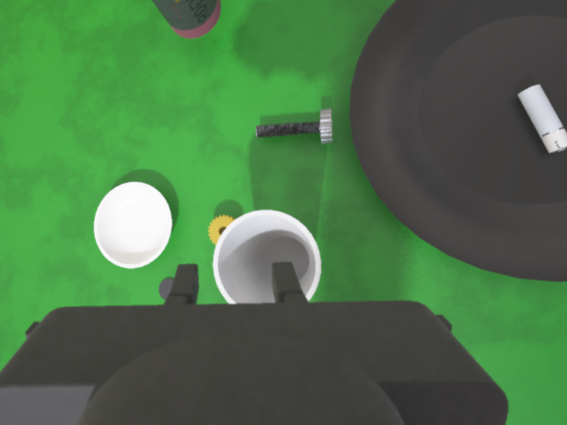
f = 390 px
[request] How far is the plate at (x=479, y=132) from the end effector fingertips? Use a full sentence.
[reply] The separation between the fingertips and the plate at (x=479, y=132) measures 26.0 cm.
[request] Figure out whether the coin lies left or right of the hand. Use a full sentence.
[reply] Measured against the claw, the coin lies left.
[request] How big is the gap between the gripper tips and the gear? Use a full sentence.
[reply] The gear is located 18.0 cm from the end effector's fingertips.
